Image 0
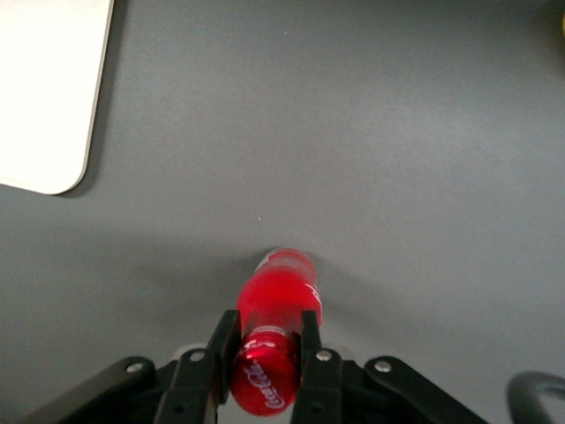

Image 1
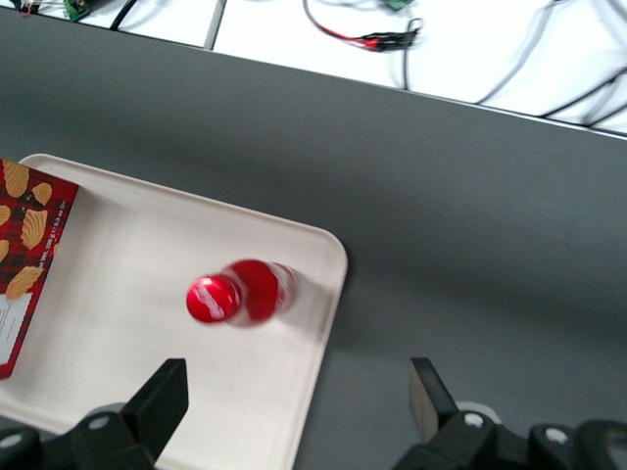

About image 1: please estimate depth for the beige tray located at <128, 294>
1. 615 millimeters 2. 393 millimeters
2.
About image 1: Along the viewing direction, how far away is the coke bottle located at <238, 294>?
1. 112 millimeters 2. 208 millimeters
2.
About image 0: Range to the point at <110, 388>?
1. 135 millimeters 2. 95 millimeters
2.
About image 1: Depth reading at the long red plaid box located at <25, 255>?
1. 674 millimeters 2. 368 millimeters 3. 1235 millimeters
2.
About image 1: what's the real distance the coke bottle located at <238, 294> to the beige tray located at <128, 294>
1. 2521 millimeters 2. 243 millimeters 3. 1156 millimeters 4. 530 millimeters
2.
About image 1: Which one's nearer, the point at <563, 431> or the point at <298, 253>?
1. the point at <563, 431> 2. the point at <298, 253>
1.
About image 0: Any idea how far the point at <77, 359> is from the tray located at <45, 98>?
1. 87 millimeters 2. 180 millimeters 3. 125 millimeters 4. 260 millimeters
4.
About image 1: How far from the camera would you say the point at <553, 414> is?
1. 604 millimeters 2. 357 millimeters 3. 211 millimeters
2.
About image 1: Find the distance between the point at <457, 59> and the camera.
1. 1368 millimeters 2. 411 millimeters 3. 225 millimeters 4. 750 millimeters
2.
